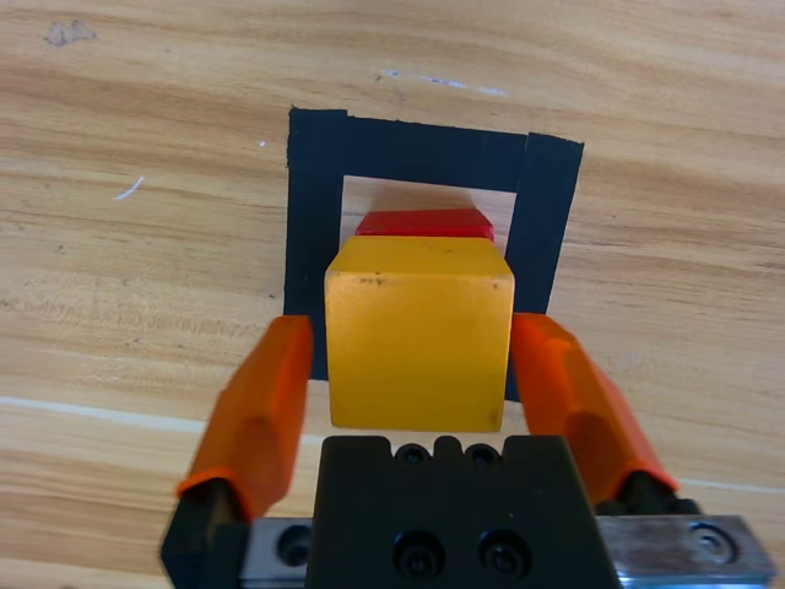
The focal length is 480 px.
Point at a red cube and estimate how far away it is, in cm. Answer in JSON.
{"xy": [426, 223], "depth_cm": 15.9}
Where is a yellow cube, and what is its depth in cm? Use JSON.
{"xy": [417, 331], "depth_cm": 10.3}
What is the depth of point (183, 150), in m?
0.17
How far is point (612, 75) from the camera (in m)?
0.16
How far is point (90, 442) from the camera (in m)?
0.21
